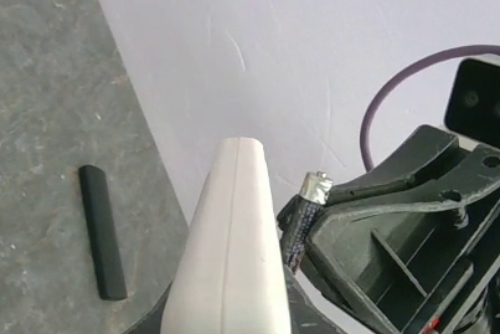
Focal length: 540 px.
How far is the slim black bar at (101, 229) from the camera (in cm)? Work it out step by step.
Physical span ≈ 15.1 cm
Endpoints: (90, 166), (114, 300)
Apparent span = sqrt((114 - 90)^2 + (300 - 166)^2) = 136 px
Distance from the camera = focal length * physical span / apparent span = 540 * 15.1 / 136 = 60.0 cm
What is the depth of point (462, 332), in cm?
29.9
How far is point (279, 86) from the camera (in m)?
0.802
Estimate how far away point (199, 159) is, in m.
0.844
